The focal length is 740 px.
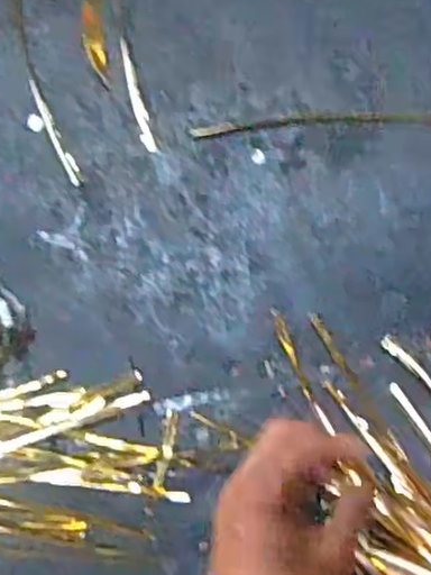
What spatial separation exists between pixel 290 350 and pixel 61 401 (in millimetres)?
181

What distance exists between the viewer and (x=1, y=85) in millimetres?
601

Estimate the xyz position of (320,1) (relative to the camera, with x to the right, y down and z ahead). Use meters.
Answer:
(0.089, -0.242, 0.609)

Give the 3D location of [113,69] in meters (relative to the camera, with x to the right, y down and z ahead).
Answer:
(-0.080, -0.177, 0.602)

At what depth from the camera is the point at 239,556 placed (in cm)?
40.6

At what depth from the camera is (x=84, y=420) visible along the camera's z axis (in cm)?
59.3

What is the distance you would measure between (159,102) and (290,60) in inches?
4.49

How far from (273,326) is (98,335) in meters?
0.137

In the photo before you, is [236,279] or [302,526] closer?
[302,526]

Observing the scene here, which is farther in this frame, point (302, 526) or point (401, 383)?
point (401, 383)

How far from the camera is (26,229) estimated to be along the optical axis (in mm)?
595

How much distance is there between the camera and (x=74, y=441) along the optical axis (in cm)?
59.3

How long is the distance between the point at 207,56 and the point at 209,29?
0.94 inches

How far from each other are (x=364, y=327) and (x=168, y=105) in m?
0.241

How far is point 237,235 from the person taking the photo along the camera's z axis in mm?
605

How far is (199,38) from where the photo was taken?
605mm

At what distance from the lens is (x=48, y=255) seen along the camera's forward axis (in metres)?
0.595

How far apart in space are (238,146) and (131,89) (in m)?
0.097

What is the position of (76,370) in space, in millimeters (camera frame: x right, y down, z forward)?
(-105, 63, 591)

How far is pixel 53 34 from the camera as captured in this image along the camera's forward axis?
0.606 metres

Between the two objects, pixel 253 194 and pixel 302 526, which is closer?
pixel 302 526
